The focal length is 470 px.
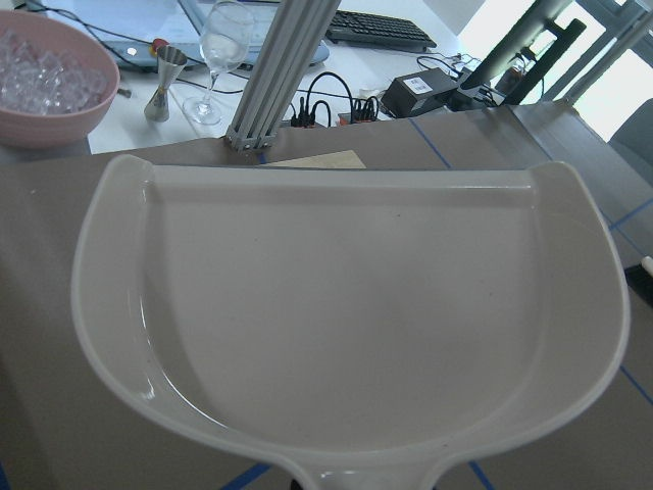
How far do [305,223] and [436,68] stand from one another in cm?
114.0

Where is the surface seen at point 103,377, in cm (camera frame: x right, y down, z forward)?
(-8.4, 4.9, 17.8)

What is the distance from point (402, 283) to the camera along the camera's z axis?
25.5cm

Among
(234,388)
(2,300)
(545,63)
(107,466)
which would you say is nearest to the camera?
(234,388)

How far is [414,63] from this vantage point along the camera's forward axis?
1369mm

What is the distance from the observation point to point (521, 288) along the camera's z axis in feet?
0.850

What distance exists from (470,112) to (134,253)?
101.3cm

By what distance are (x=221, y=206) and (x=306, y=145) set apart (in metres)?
0.508

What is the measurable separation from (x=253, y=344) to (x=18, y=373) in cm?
28.2

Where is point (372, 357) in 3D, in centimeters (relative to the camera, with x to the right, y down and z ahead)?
(2.3, 5.4, 23.4)

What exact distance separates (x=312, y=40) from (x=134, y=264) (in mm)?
423

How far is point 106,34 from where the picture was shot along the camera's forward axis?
0.818 metres

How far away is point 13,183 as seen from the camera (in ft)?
1.626

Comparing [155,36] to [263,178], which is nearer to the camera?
[263,178]

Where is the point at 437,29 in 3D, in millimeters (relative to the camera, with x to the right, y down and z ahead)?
(375, -744, 1613)

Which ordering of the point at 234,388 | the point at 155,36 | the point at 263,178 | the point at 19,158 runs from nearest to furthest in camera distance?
1. the point at 234,388
2. the point at 263,178
3. the point at 19,158
4. the point at 155,36

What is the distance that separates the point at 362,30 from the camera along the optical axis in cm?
128.4

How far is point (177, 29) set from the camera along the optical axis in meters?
0.916

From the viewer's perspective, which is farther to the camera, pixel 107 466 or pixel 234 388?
pixel 107 466

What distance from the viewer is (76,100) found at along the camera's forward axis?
61.0cm

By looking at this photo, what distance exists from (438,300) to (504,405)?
60 mm

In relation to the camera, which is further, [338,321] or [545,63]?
[545,63]

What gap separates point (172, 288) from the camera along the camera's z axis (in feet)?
0.806
